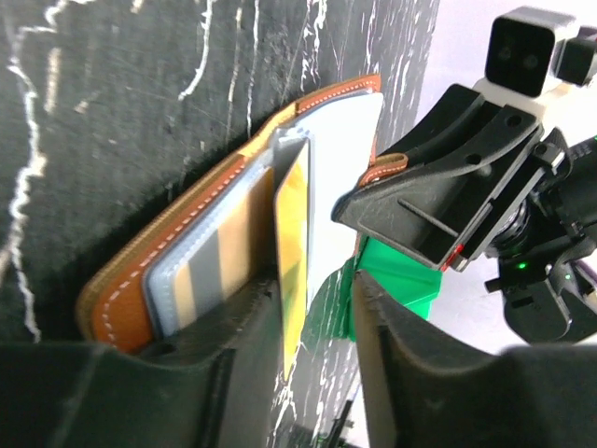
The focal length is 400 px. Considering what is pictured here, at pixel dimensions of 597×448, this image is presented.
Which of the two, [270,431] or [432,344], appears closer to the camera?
[432,344]

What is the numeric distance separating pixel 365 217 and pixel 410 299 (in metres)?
0.184

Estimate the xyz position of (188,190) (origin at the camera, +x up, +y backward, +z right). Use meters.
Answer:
(0.008, -0.098, -0.026)

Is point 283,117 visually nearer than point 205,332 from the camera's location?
No

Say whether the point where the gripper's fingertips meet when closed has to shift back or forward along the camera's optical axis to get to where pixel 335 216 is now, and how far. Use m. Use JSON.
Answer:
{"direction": "forward", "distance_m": 0.040}

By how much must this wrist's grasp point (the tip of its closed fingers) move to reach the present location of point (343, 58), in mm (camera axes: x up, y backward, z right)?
(100, -47, 16)

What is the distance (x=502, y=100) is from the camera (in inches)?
9.42

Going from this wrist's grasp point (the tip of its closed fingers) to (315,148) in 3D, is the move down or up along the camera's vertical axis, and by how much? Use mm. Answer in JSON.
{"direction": "up", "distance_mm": 47}

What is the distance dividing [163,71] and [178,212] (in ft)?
0.096

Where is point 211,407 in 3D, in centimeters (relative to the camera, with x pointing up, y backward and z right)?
(-2.9, -6.4, -1.4)

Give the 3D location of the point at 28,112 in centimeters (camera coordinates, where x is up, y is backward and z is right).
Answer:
(1.6, -5.9, -3.8)

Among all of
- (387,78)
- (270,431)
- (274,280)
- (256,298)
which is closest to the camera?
(256,298)

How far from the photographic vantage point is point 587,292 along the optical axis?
0.997 ft

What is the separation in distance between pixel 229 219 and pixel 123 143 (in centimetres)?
3.2

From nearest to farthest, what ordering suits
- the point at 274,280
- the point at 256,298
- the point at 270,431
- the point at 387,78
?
the point at 256,298 → the point at 274,280 → the point at 270,431 → the point at 387,78

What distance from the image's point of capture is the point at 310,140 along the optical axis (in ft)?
0.469

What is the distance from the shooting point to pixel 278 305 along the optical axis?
13.6 cm

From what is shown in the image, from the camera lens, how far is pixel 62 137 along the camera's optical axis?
0.065 m

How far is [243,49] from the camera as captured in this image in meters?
0.110

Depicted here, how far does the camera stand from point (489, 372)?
39 millimetres

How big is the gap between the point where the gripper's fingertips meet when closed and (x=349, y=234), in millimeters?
71

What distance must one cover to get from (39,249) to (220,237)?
0.129 feet

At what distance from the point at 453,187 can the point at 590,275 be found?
0.662ft

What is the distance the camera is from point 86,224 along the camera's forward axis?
0.073m

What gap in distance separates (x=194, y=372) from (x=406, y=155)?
178 millimetres

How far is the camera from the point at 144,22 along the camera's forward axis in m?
0.075

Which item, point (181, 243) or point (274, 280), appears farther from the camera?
point (274, 280)
